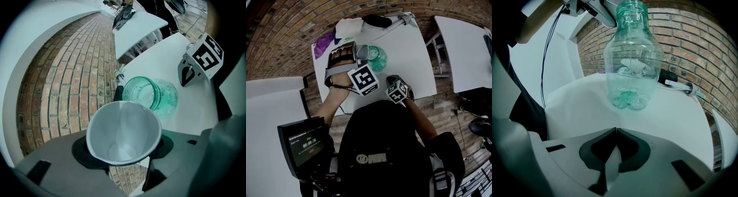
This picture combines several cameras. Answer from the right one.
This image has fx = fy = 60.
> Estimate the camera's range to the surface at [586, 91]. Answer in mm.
The surface at [586, 91] sits about 238 mm away.
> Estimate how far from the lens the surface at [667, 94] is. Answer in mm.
185 mm.
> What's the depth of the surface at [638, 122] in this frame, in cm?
That's 11.8 cm.
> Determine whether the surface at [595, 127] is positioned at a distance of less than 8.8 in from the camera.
yes
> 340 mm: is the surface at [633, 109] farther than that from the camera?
no
